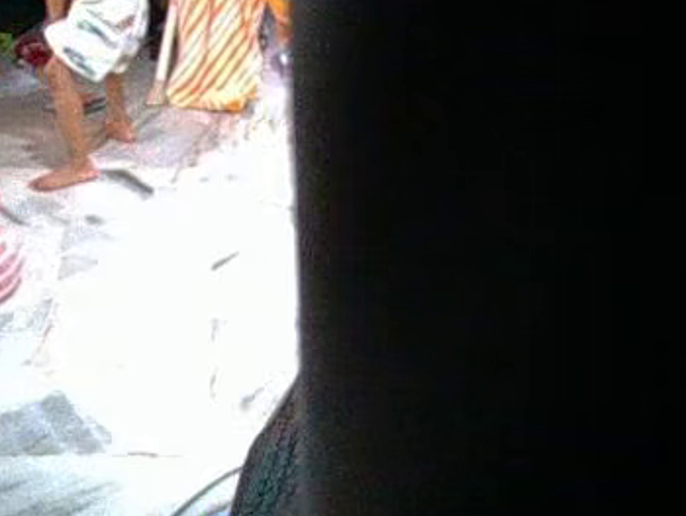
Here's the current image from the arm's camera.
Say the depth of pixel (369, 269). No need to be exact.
6 cm
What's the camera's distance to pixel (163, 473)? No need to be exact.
116 cm
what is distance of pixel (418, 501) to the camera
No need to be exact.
7 cm
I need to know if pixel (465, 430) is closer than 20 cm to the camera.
Yes
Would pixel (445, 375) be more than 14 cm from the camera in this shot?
No
